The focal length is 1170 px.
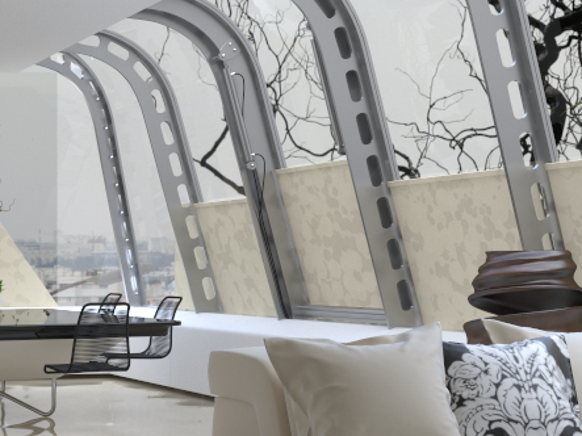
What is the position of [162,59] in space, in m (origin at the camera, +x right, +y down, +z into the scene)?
(-1.14, -1.40, 10.36)

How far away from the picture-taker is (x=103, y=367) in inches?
315

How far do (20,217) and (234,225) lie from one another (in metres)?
2.98

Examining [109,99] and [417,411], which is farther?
[109,99]

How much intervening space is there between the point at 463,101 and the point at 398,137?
749 mm

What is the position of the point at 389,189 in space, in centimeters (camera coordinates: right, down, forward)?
(68, -19, 808)

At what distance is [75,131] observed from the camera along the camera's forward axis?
11936 mm

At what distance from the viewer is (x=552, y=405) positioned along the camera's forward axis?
12.3ft

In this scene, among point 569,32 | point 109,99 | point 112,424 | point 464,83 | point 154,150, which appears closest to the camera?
point 569,32

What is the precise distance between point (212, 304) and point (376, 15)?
3.94 m

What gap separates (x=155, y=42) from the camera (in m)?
10.2

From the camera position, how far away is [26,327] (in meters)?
7.75

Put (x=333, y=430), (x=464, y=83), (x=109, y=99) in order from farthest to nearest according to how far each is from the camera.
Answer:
(x=109, y=99), (x=464, y=83), (x=333, y=430)

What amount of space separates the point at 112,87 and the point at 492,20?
573cm

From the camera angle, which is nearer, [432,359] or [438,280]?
[432,359]

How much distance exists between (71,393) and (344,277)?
3.13 m

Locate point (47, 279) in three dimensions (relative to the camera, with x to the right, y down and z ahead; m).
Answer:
(-2.58, 0.65, 12.23)

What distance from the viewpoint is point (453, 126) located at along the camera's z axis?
7.39m

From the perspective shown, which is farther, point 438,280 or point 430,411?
point 438,280

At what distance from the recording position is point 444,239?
7668 mm

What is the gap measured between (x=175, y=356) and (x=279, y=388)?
674 cm

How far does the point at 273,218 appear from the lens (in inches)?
366

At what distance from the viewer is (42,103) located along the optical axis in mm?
11756
